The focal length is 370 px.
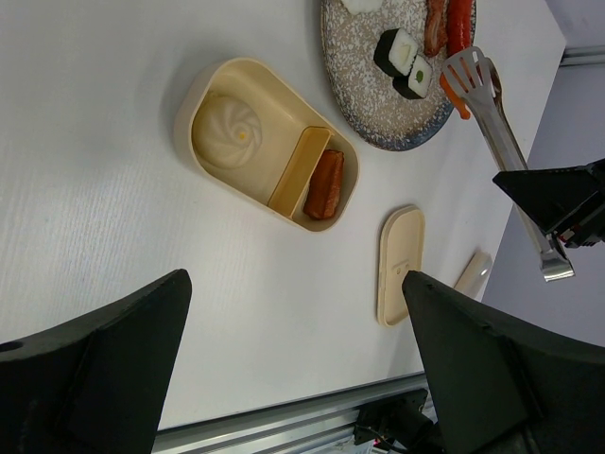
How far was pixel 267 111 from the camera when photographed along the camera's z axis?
13.63 inches

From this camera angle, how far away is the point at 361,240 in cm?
48.6

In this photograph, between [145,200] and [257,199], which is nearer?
[145,200]

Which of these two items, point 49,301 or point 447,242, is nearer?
point 49,301

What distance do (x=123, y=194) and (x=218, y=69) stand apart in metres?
0.122

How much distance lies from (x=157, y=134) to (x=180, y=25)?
3.38 inches

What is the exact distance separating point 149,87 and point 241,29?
9.6 centimetres

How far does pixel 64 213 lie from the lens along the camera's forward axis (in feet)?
0.876

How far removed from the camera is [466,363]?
96 mm

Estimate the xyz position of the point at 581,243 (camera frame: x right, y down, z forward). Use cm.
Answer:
(24.4, 1.2, 32.0)

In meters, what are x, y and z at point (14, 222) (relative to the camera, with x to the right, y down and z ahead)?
(-0.199, -0.005, 0.250)

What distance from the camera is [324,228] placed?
382mm

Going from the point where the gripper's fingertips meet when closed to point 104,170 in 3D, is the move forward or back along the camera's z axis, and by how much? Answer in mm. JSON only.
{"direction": "forward", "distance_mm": 127}

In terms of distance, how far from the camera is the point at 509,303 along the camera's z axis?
0.819m

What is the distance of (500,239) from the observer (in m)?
0.776

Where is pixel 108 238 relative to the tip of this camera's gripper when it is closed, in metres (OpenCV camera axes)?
(-0.153, -0.013, 0.141)

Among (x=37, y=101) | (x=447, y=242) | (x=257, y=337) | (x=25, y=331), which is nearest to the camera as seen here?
(x=37, y=101)

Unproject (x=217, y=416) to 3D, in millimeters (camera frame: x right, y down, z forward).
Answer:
(-96, 207, 407)

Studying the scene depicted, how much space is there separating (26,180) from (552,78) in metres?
0.894

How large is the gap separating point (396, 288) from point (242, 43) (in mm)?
396

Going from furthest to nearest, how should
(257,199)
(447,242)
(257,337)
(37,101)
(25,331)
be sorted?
(447,242)
(257,337)
(257,199)
(25,331)
(37,101)

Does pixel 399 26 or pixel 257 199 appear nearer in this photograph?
pixel 257 199

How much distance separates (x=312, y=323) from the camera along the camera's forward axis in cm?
46.6

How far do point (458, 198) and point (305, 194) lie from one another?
1.109 ft

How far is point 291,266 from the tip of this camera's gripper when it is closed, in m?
0.271

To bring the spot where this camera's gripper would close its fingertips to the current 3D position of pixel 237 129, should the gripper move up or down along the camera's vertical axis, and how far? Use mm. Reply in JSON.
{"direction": "up", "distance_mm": 100}

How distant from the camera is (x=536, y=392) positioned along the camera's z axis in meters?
0.068
